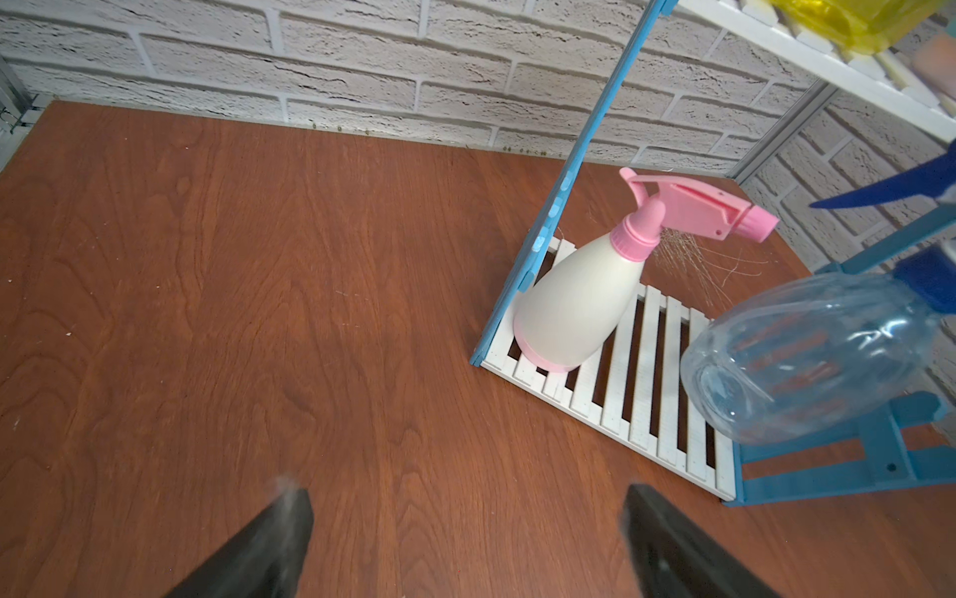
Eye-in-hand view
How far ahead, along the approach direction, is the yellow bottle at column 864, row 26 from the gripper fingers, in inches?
approx. 6.4 inches
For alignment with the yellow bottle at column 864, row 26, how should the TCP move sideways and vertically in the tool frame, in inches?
right by 8.3 inches; up by 5.2 inches
